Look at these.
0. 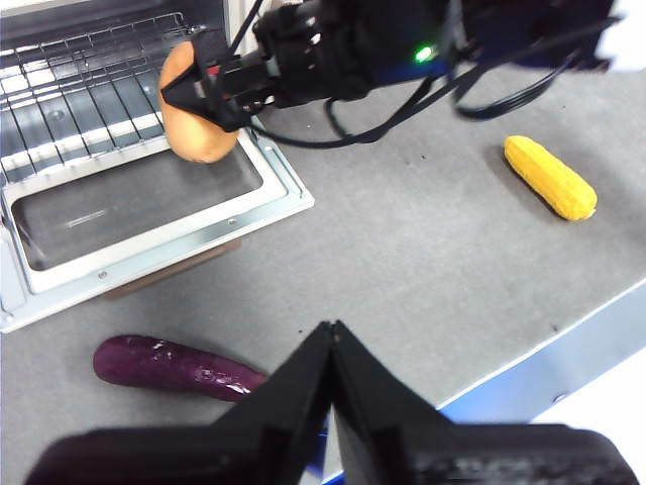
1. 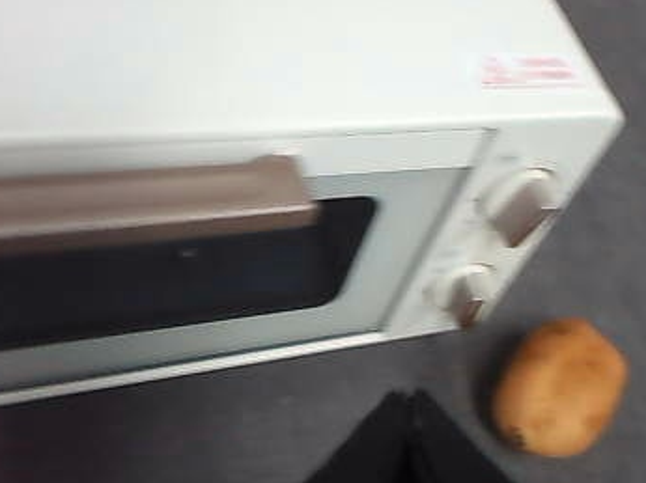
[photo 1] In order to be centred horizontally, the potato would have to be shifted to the left.
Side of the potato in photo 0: left.
